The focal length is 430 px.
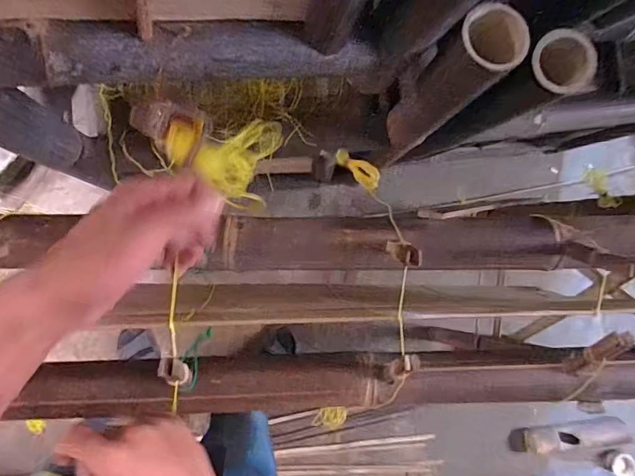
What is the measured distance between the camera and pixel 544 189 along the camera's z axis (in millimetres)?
1332

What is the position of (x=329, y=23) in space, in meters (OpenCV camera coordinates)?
(0.012, -0.222, 0.446)

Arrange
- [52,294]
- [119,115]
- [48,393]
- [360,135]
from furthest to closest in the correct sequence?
[360,135] → [119,115] → [48,393] → [52,294]

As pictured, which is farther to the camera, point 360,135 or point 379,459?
point 379,459

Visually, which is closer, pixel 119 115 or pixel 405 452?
pixel 119 115

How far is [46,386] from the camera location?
358 millimetres

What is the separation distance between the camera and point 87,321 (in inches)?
9.47

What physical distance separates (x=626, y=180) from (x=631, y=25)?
2.994 ft

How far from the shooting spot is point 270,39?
444 millimetres

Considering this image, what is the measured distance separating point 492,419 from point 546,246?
3.796ft

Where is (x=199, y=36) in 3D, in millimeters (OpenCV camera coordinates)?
(-116, -198, 415)

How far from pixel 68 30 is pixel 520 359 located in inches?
21.57

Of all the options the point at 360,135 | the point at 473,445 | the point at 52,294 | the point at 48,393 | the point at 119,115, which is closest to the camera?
the point at 52,294

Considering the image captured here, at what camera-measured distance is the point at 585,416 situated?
1.227 metres

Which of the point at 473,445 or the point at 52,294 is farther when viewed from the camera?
the point at 473,445

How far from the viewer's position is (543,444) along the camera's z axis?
4.181 ft

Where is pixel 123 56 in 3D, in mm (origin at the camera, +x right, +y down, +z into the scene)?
(-186, -174, 400)

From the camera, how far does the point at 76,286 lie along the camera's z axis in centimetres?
22.0

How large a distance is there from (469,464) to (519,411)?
283 millimetres

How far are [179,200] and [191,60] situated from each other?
0.235 m

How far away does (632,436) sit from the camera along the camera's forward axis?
1283 millimetres

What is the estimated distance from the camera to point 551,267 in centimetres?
45.6

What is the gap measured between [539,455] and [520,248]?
1.094 metres
